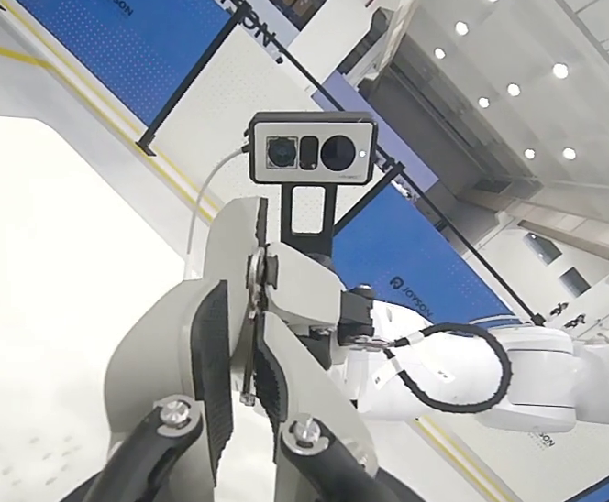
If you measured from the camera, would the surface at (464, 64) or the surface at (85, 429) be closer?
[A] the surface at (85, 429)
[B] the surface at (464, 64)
A
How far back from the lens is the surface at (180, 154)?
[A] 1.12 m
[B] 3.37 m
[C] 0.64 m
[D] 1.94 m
B
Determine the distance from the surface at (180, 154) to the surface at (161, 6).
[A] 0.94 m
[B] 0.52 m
A
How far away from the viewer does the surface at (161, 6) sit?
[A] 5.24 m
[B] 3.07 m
B
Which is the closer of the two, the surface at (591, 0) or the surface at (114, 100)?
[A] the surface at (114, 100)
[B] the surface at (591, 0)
A
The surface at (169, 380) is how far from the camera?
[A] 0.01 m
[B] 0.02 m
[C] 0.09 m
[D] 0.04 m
C
